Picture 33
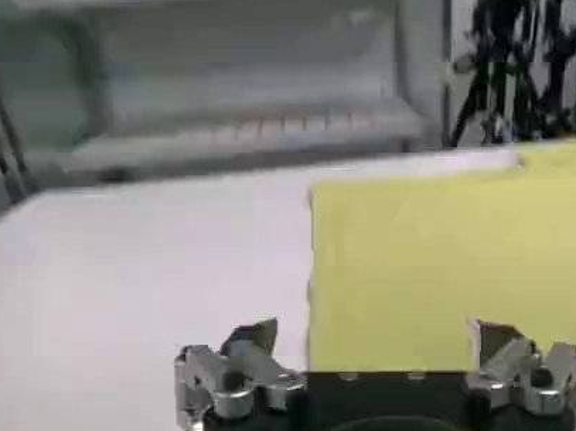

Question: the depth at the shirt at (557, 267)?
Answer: 38.0 cm.

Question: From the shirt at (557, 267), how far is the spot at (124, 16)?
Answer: 138.1 cm.

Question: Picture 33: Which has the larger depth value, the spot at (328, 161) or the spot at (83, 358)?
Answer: The spot at (328, 161).

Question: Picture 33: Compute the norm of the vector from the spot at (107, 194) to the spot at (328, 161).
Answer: 90.9 cm.

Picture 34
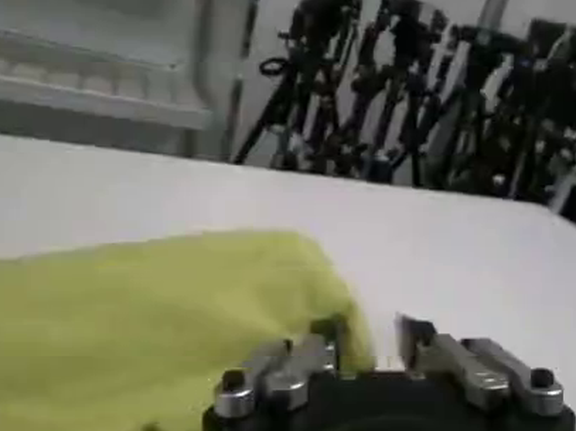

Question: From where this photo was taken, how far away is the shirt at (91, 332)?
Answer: 23.7 cm.

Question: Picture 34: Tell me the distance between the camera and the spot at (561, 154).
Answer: 133.9 cm.

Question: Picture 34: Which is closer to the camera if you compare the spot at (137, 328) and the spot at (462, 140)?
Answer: The spot at (137, 328).

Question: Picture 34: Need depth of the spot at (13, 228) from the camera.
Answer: 34.4 cm.

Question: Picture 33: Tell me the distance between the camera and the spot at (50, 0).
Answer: 106.3 cm.

